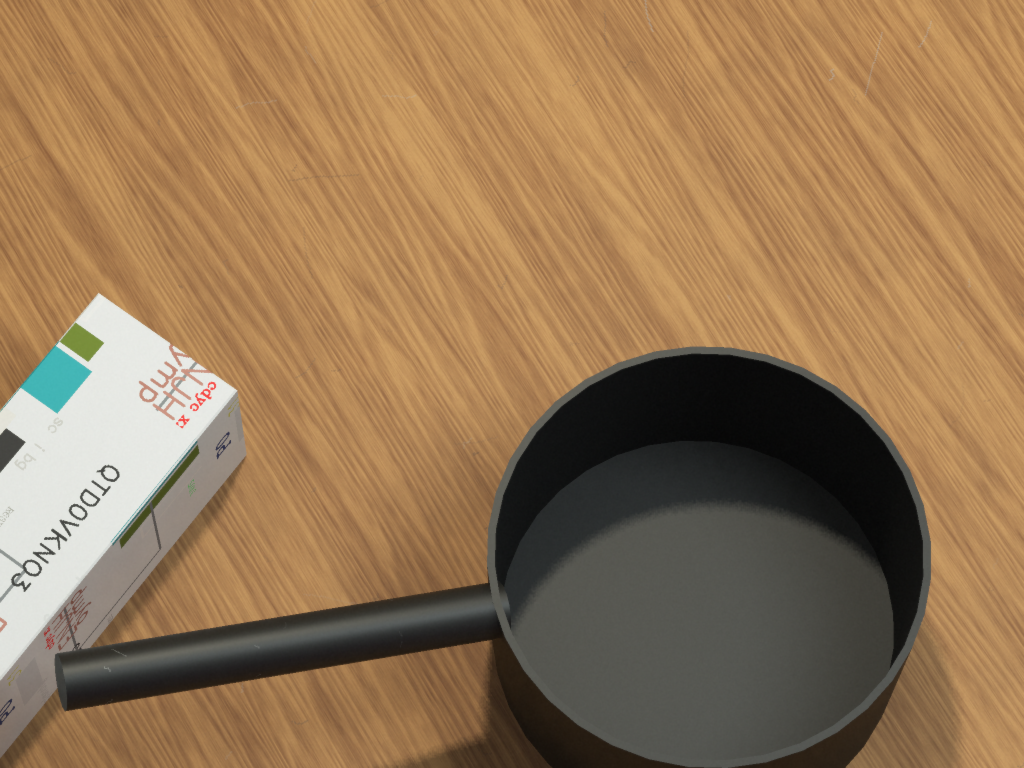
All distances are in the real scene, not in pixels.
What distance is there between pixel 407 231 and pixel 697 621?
209mm

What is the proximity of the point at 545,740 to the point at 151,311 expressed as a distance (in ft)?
0.834

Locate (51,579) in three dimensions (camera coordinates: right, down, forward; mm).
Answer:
(-177, 75, 1577)

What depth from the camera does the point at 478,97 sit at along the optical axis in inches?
68.29

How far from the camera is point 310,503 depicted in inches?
65.67

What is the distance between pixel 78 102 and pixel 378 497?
0.219 meters

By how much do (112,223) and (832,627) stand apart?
34.5 centimetres

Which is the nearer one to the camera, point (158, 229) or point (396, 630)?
point (396, 630)

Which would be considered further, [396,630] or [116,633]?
[116,633]

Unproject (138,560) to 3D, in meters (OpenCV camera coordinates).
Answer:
(-0.149, 0.070, 1.629)

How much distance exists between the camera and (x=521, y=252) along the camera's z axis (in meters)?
1.709

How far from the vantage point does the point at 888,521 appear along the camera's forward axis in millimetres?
1621

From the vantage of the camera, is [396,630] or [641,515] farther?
[641,515]

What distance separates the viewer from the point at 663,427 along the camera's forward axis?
5.441 feet

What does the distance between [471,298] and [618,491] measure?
10.5 centimetres

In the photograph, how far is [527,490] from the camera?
162.0 cm

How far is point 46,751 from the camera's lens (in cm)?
162.9

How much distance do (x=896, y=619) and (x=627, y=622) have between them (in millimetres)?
108

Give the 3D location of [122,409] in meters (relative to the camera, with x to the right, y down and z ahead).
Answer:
(-0.153, 0.010, 1.602)

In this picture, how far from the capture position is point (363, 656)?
5.065 ft

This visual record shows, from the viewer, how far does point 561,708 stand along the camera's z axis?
1539mm
